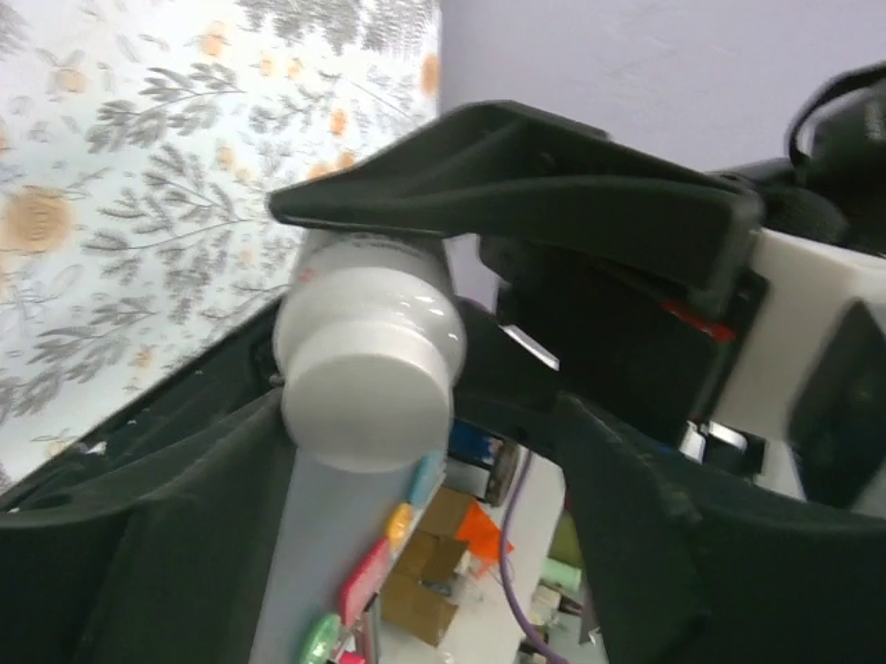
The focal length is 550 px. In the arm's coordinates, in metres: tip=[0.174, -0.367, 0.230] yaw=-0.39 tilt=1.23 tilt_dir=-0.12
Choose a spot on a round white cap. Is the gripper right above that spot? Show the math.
Round white cap: at (367, 390)
Where the gripper would land: (427, 402)
Error right in the image ≈ -0.024 m
Error up in the image ≈ 0.021 m
Image right, in the arm's axes = (cos(yaw), sin(yaw)) = (cos(-0.39), sin(-0.39)) = (0.925, -0.380)
Image up, in the arm's axes = (-sin(yaw), cos(yaw)) = (0.380, 0.925)
Move = error right × image right + error up × image up = -0.024 × (0.925, -0.380) + 0.021 × (0.380, 0.925) = (-0.014, 0.029) m
New position = tip + move = (0.174, -0.367) + (-0.014, 0.029) = (0.160, -0.338) m
Length of the move = √((-0.014)² + 0.029²) = 0.032 m
Lined up (within 0.02 m)? 0.032 ≥ 0.02, so no
